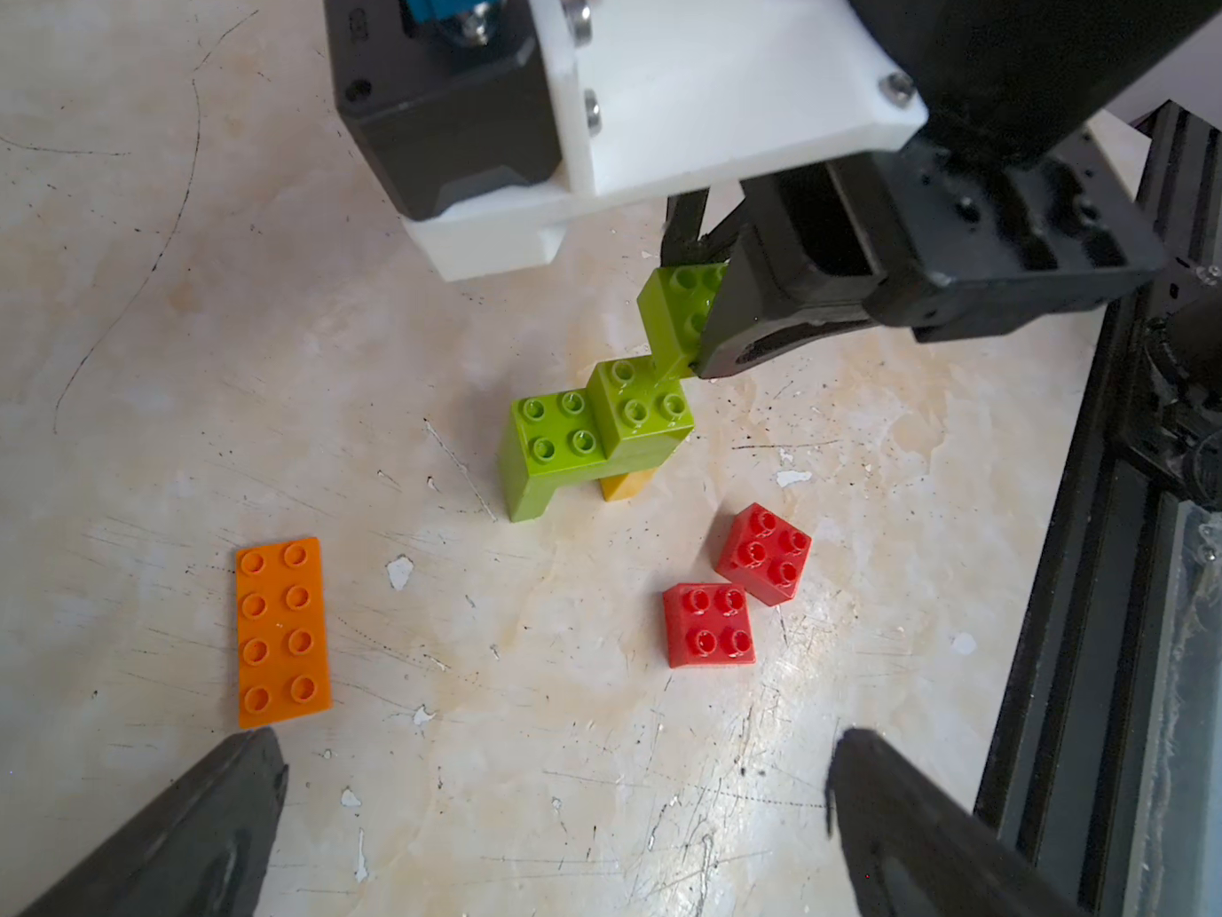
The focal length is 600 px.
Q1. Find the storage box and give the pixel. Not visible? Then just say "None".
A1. None

